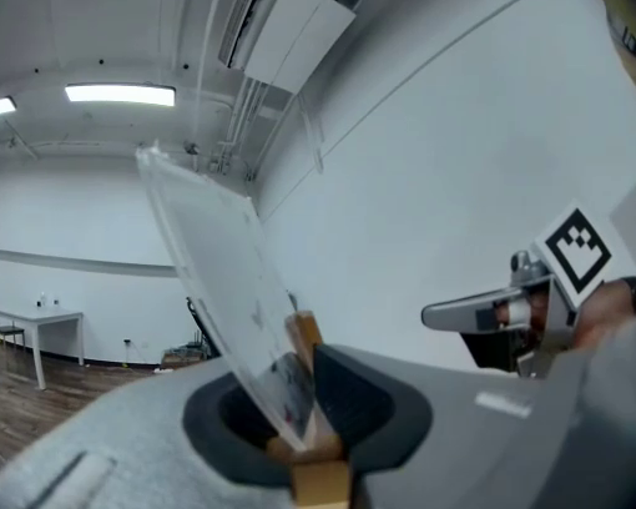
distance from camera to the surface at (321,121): 1391mm.
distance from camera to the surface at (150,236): 1775mm.
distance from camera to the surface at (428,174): 690mm.
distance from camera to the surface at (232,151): 2130mm.
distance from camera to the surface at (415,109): 705mm.
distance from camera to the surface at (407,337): 722mm.
